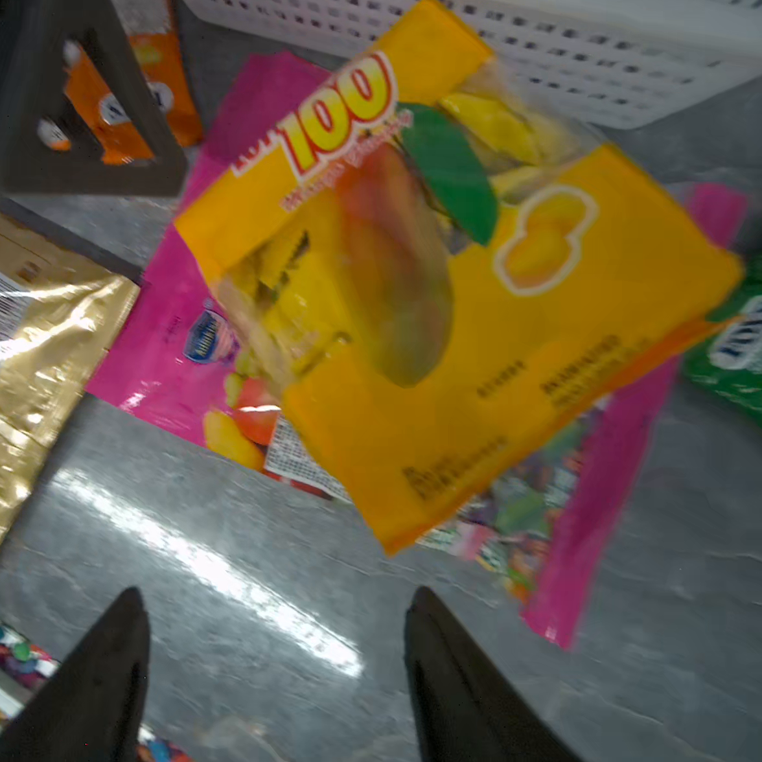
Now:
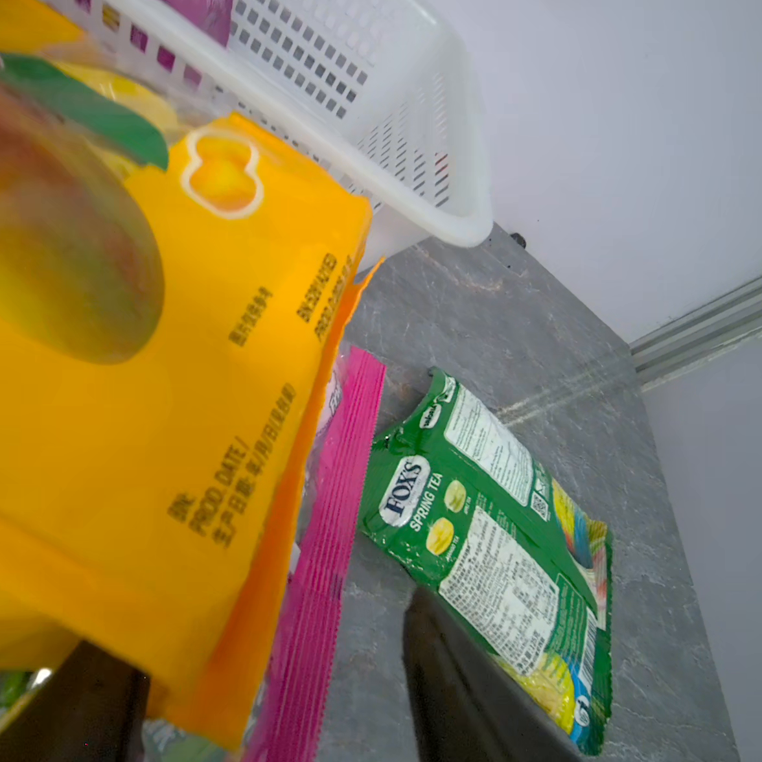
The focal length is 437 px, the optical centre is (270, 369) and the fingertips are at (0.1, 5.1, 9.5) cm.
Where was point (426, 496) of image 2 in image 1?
out of view
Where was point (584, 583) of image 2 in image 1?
out of view
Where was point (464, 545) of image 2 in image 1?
out of view
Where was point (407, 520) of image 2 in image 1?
[745, 364]
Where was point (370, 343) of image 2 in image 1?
[729, 155]
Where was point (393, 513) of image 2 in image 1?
[727, 357]
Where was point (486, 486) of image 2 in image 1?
out of view
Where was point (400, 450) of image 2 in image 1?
[753, 287]
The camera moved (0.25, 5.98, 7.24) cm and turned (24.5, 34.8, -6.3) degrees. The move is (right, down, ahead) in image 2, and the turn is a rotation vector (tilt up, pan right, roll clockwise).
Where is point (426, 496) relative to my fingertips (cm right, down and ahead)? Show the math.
Same point in image 1: out of view, so can't triangulate
Depth: about 22.2 cm
Right of the camera: about 7.9 cm
Down from the camera: about 6.0 cm
Offset = (right, down, depth) - fingertips = (7.9, 6.0, 22.2) - (0.1, 5.1, 9.5) = (7.8, 0.9, 12.7) cm
Between the fingers? no
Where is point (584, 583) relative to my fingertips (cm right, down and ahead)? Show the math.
Same point in image 1: out of view, so can't triangulate
Depth: about 24.4 cm
Right of the camera: about 17.6 cm
Down from the camera: about 11.2 cm
Offset = (right, down, depth) - fingertips = (17.6, 11.2, 24.4) - (0.1, 5.1, 9.5) = (17.5, 6.1, 14.9) cm
Between the fingers? no
